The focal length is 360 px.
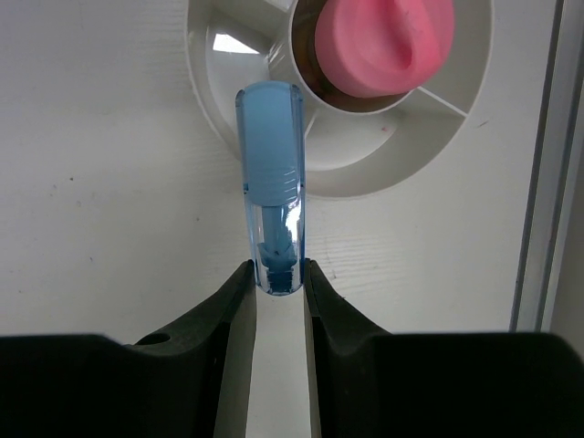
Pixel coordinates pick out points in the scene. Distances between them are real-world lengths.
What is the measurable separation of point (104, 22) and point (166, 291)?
0.197 meters

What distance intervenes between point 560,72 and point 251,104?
292 mm

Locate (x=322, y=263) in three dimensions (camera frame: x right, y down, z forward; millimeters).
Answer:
(24, 36, 308)

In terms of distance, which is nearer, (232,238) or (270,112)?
(270,112)

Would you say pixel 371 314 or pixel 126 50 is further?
pixel 371 314

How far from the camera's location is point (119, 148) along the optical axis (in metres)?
0.254

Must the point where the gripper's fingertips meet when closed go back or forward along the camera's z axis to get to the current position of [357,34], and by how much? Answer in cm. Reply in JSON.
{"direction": "back", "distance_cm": 3.5}

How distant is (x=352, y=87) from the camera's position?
0.136 metres

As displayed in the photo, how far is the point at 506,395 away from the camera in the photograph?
30 millimetres

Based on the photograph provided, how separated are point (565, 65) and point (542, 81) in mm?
26

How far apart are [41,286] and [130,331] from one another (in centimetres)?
7.5

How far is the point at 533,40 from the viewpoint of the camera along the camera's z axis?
0.908ft

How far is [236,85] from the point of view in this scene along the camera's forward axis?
0.248 meters

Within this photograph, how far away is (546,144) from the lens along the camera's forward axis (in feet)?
1.012

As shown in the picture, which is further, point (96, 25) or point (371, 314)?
point (371, 314)

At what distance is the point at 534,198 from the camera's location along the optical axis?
323 millimetres

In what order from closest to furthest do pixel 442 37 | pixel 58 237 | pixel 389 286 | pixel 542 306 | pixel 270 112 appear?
1. pixel 442 37
2. pixel 270 112
3. pixel 58 237
4. pixel 389 286
5. pixel 542 306

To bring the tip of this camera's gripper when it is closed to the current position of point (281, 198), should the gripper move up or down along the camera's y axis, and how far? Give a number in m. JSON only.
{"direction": "up", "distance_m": 0.028}

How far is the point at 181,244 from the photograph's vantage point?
0.928 ft

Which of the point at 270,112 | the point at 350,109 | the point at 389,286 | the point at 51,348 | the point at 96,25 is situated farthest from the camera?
the point at 389,286

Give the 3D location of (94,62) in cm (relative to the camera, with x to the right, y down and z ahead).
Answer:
(-13.1, -10.5, 23.5)

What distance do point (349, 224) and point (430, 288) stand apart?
0.347ft

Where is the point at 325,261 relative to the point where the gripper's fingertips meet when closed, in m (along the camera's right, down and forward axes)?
(0.032, 0.015, 0.158)

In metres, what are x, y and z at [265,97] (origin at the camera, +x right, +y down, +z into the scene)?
(-0.011, -0.048, 0.138)

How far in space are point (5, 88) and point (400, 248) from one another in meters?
0.313

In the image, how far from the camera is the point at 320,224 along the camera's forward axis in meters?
0.296

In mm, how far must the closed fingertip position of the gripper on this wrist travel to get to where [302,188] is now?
34
